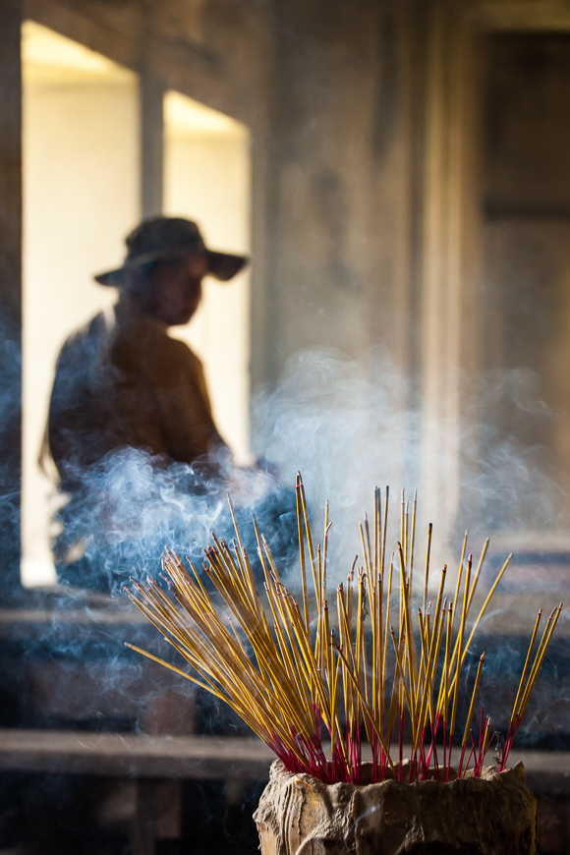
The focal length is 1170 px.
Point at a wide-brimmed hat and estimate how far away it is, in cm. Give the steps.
Position in the image: (171, 246)
Edges: (98, 273), (248, 259)
Size in pixels = sqrt((248 - 98)**2 + (273 - 259)**2) = 151 px
True size ~ 34.2 cm
Distance = focal length * true size / size in pixels = 1170 * 34.2 / 151 = 265.0 cm
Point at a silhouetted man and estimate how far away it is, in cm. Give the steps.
Position in the image: (137, 372)
Edges: (69, 579), (187, 222)
Size in pixels = sqrt((187 - 69)**2 + (579 - 222)**2) = 376 px
True size ~ 85.6 cm
Distance = focal length * true size / size in pixels = 1170 * 85.6 / 376 = 266.4 cm
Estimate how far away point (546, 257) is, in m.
2.59
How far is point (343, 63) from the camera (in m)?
2.64
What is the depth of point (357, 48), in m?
2.64
